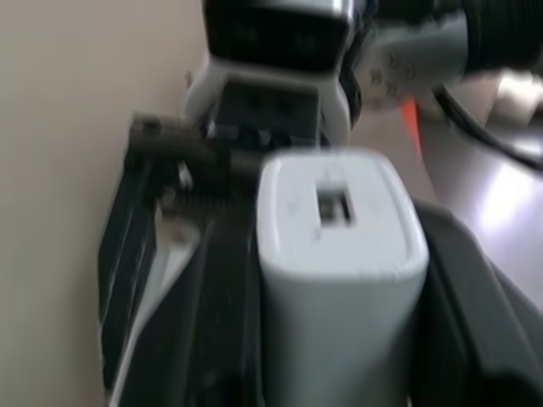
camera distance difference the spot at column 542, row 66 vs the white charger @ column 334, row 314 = 0.216 m
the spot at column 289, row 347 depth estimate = 0.074 m
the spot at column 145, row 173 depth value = 0.190 m
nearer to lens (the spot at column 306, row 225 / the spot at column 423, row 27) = The spot at column 306, row 225
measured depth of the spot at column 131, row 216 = 0.181 m
